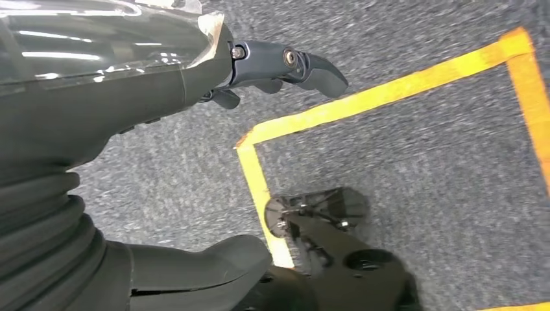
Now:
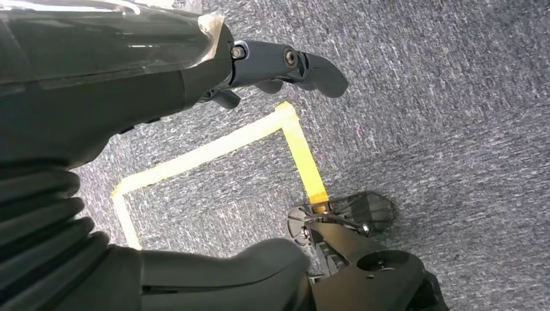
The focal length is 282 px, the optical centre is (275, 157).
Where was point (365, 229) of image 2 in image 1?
[344, 224]
